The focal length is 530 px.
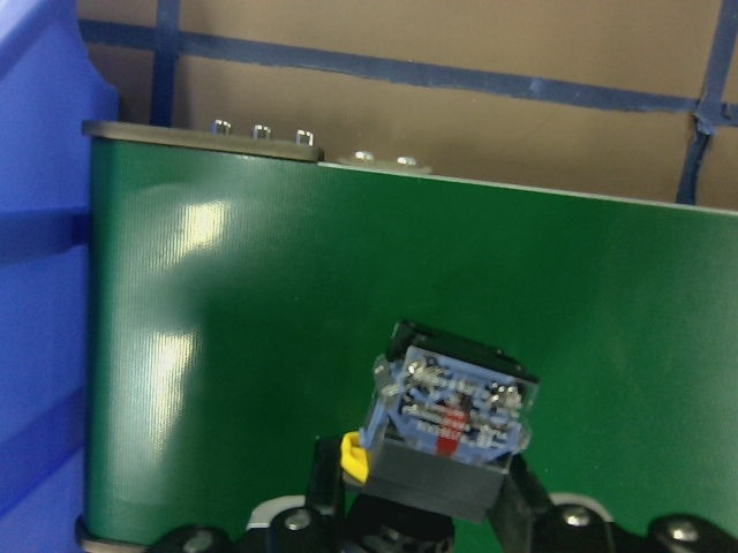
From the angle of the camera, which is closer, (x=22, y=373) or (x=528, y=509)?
(x=528, y=509)

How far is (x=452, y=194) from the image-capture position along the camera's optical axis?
0.577 ft

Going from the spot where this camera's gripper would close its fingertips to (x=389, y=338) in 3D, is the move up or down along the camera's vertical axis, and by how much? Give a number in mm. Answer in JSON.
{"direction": "up", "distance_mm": 37}

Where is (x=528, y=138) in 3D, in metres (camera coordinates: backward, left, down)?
(-0.243, -0.071, -0.064)

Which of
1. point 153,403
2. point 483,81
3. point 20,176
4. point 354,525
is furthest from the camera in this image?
point 483,81

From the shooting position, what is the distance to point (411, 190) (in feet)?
0.58

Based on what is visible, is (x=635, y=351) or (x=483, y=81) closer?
(x=635, y=351)

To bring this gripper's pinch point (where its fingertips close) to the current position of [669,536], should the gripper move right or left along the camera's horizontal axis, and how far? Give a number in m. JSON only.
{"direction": "right", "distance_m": 0.044}

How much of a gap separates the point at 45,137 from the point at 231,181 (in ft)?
0.21

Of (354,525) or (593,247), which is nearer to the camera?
(354,525)

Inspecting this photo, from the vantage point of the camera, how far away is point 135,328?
0.19 meters

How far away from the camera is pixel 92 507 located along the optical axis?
0.649 feet

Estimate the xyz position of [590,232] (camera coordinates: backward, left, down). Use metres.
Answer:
(-0.177, -0.072, -0.015)

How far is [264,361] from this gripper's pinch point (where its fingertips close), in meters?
0.06

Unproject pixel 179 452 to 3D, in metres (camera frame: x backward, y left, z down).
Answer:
(-0.192, 0.069, 0.062)

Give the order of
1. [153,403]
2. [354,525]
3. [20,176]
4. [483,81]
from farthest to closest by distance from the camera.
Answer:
[483,81], [153,403], [20,176], [354,525]

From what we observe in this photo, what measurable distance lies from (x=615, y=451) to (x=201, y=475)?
0.485 ft

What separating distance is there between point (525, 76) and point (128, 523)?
9.62 inches

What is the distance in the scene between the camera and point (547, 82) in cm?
23.9

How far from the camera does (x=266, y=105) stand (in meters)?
0.24

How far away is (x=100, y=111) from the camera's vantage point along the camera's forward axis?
21.7 centimetres

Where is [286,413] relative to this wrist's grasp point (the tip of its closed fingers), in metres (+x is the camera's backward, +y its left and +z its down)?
(-0.029, 0.043, -0.010)

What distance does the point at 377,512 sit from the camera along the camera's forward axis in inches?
4.63

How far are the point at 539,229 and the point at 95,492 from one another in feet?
0.61

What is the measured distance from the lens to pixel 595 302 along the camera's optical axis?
0.18m

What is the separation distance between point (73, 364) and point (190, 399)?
52 millimetres

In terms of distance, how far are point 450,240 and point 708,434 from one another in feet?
0.38
